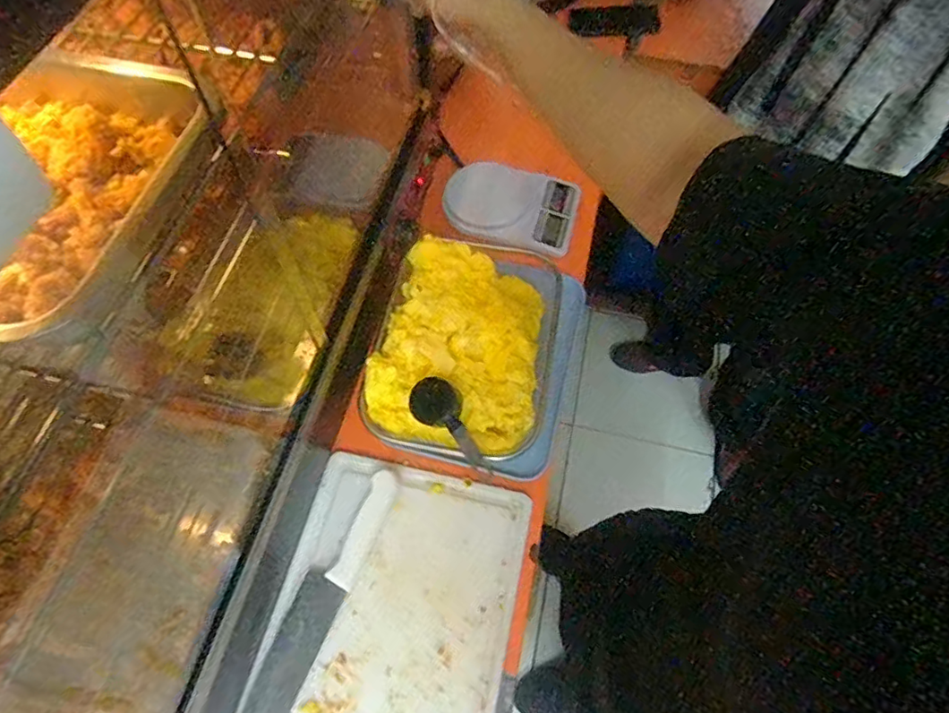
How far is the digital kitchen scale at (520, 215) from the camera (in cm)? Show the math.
Endpoints: (443, 190), (572, 222)
Physical size: about 20.2 cm
Size in the image = sqrt((572 - 443)^2 + (222 - 190)^2) = 133 px
Focal length: about 570 px
Depth = focal length * physical size / size in the image = 570 * 20.2 / 133 = 86.6 cm
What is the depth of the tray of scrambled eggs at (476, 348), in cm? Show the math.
Endpoints: (500, 248), (444, 460)
Physical size: about 27.6 cm
Size in the image = sqrt((500 - 444)^2 + (460 - 248)^2) = 219 px
Depth = focal length * physical size / size in the image = 570 * 27.6 / 219 = 71.8 cm
